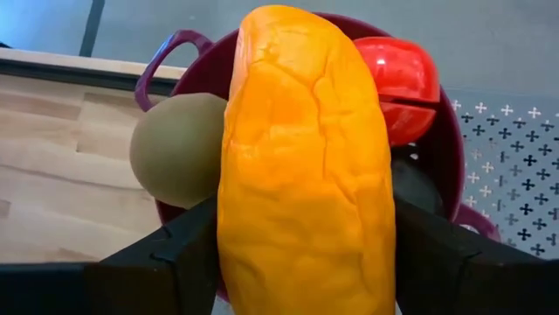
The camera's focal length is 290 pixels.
**To narrow the gripper's gap from the dark red bowl @ (441, 166), is a move to the left or to the right needed?**
Right

**In terms of the image's left and right, which way does the dark red bowl @ (441, 166) go to reach the brown kiwi?**
Left

**Toward which side of the frame must the red ball be moved to get to the brown kiwi? Say left or right.**
Left

**If someone slid the brown kiwi over to the red ball, would it travel up or down in the frame?**
Up

**On screen, relative to the red ball, is the dark red bowl @ (441, 166) up or down?**
Down

